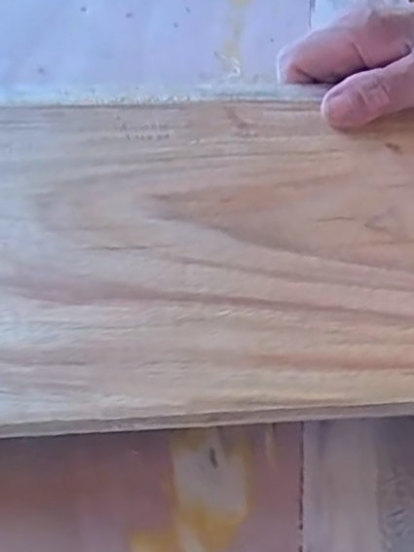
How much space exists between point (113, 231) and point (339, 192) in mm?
116

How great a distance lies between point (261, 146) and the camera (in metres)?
0.313

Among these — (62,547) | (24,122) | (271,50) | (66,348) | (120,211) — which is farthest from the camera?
(271,50)

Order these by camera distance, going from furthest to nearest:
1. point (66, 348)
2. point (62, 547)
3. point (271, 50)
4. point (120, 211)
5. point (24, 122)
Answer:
1. point (271, 50)
2. point (24, 122)
3. point (120, 211)
4. point (66, 348)
5. point (62, 547)

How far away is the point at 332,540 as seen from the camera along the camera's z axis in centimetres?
22.3

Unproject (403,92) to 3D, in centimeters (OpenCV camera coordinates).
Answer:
(11.0, -10.3, 32.5)

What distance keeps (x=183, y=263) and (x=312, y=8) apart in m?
0.357

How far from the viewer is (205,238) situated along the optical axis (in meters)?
0.270

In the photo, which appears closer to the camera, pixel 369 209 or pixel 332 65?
pixel 369 209

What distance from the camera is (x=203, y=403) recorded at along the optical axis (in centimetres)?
22.0

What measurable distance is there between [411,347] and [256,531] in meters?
0.093

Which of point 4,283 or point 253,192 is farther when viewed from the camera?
point 253,192

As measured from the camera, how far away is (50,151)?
300 millimetres

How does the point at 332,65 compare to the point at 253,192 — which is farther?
the point at 332,65

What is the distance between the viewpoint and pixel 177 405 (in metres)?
0.219

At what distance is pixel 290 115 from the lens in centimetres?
33.5

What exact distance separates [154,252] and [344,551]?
0.136 metres

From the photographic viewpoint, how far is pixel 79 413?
0.700ft

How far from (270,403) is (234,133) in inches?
6.23

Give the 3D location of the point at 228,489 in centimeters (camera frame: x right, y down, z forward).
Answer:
(0.8, 7.9, 22.9)

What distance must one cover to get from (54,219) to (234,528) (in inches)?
5.88

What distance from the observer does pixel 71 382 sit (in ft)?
0.723

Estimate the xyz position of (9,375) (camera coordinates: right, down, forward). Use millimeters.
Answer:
(-74, 37, 220)
